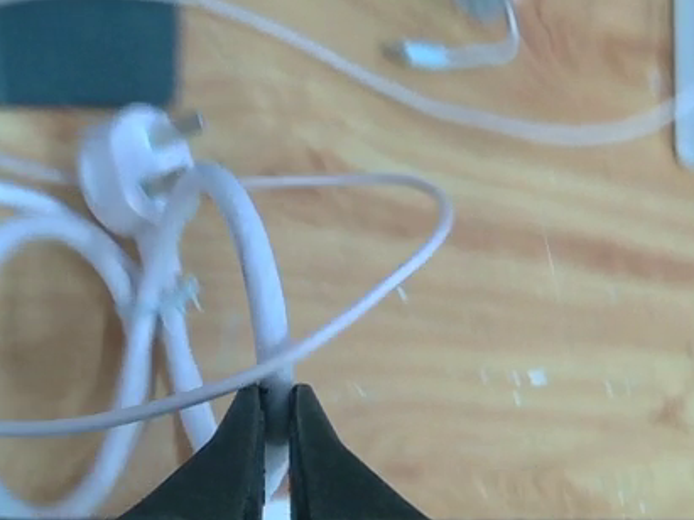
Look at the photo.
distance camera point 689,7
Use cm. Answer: 34.9 cm.
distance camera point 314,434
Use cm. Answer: 11.1 cm.
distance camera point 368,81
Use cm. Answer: 28.0 cm.
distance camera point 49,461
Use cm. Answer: 21.1 cm.
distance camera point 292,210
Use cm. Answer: 25.9 cm.
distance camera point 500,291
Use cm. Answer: 29.6 cm.
